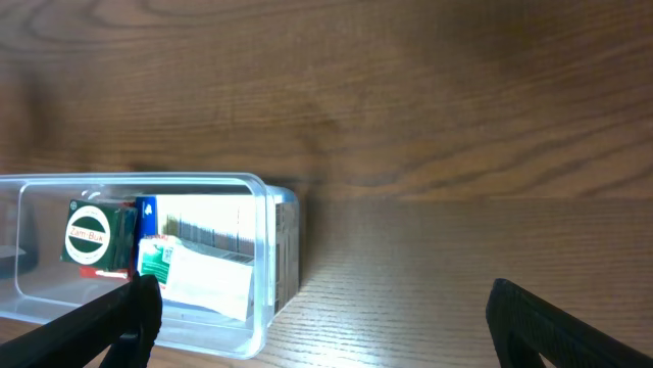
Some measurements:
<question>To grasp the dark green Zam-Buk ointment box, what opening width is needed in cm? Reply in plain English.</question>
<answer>Maybe 6.7 cm.</answer>
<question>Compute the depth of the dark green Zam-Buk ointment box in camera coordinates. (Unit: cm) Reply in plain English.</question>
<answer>Looks like 31.7 cm.</answer>
